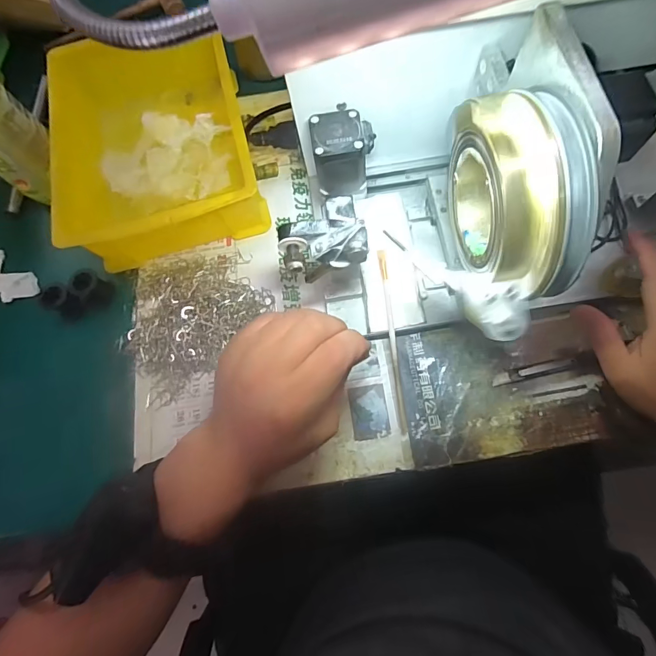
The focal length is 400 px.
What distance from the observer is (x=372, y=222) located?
0.36m

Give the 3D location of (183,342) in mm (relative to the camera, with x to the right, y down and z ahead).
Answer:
(-133, 13, 377)

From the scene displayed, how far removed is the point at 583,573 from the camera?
46.4 cm

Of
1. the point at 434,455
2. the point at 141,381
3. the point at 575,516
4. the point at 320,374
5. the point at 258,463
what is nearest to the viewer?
the point at 320,374

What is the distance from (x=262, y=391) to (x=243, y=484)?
7.3cm

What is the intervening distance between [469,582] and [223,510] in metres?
0.24

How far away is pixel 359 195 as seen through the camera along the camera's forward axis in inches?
14.04

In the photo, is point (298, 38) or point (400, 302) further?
point (400, 302)

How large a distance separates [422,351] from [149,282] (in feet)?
0.90

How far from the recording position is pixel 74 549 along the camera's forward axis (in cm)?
25.4

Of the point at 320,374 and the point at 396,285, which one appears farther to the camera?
the point at 396,285

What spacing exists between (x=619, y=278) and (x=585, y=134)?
0.20m

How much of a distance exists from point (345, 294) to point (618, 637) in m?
0.48

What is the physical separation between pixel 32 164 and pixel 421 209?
37.5 centimetres

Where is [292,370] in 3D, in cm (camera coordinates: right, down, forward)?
(-2.0, 2.5, 23.8)

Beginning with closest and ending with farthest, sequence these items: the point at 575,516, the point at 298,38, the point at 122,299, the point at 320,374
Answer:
the point at 298,38 → the point at 320,374 → the point at 122,299 → the point at 575,516

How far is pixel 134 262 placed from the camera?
40.9 cm

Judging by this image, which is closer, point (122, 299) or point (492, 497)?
point (122, 299)

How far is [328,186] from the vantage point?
1.127 ft

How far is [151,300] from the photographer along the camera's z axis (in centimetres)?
39.6

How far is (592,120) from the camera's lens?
17.6 centimetres

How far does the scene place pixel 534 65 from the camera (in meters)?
0.21

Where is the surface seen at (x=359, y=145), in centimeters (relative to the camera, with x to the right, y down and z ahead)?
(2.5, -14.3, 30.2)
